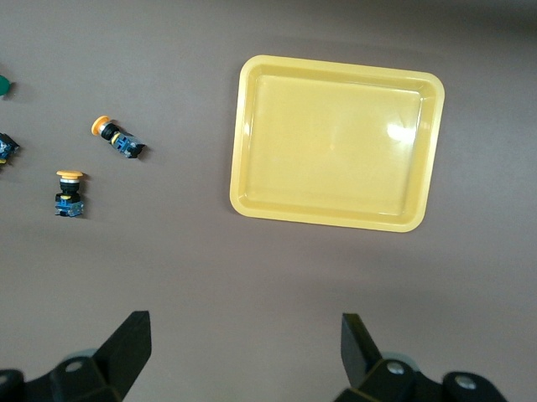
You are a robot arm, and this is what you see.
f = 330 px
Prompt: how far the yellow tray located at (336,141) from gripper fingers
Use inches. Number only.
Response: 17.6

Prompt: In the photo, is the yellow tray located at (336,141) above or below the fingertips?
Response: above

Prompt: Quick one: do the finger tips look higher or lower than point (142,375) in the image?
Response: higher

